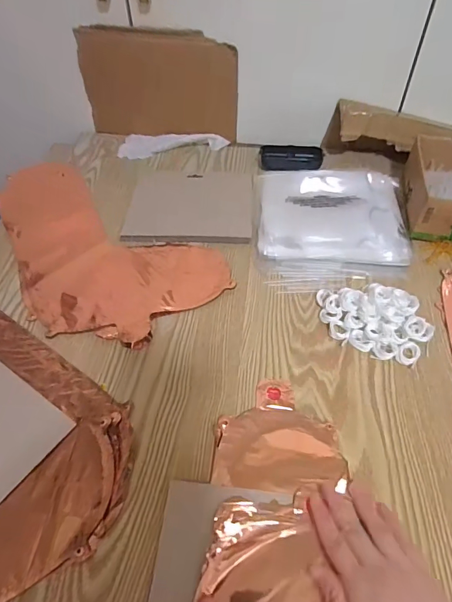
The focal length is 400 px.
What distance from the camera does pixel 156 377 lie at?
1.457 feet

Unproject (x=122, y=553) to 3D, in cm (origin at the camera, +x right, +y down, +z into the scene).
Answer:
(-8.8, 21.3, 33.5)

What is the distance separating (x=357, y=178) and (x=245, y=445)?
1.599 ft

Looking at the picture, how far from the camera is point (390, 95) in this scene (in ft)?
2.258

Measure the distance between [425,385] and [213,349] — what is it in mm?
239

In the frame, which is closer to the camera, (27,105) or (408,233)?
(408,233)

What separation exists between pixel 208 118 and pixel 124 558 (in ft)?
2.321

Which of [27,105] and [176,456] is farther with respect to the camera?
[27,105]

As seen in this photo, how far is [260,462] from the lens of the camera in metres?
0.378

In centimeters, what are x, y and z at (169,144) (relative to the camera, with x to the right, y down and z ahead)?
(-10.8, -30.3, 76.4)

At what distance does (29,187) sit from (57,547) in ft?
1.869

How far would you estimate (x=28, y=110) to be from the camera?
35.94 inches

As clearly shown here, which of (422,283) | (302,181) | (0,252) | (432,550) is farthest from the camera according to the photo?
(302,181)

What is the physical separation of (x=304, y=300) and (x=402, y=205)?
0.255 metres

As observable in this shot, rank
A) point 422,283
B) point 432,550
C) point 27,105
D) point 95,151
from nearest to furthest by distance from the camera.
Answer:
point 432,550 < point 422,283 < point 95,151 < point 27,105

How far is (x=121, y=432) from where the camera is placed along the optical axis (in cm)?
40.0

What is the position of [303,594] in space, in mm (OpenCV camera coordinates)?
(61, 231, 312)

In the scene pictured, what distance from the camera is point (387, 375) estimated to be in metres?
0.441

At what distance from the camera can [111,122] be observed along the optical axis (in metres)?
0.797

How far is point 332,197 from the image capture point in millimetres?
641

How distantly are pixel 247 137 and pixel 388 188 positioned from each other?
29.3 cm

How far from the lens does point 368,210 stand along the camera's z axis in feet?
2.016

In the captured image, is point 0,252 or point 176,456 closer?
point 176,456
